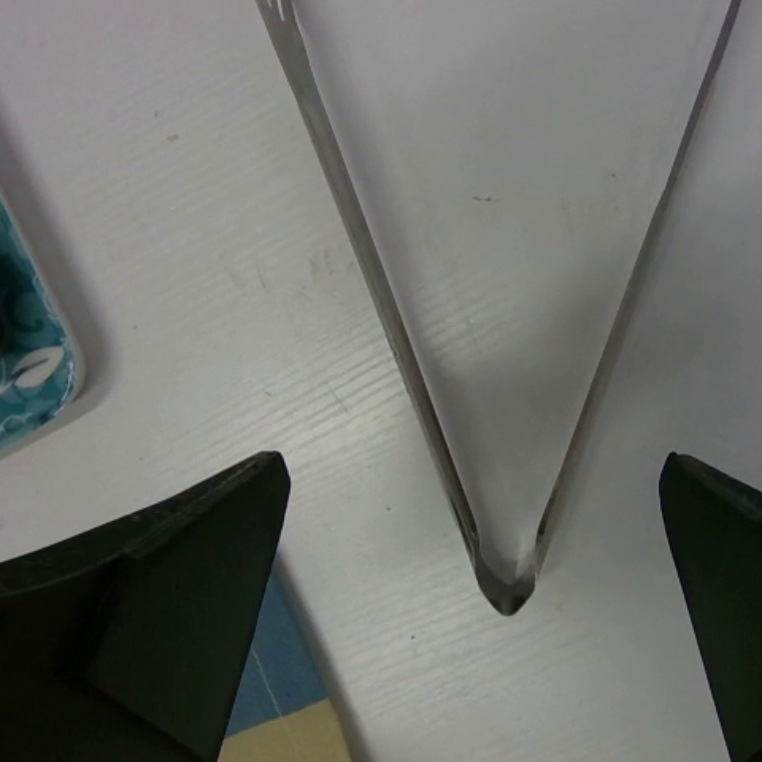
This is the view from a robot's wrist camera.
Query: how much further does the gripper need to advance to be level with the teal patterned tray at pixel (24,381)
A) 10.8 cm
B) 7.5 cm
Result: B
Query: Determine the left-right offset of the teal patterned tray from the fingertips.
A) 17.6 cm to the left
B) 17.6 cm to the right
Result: A
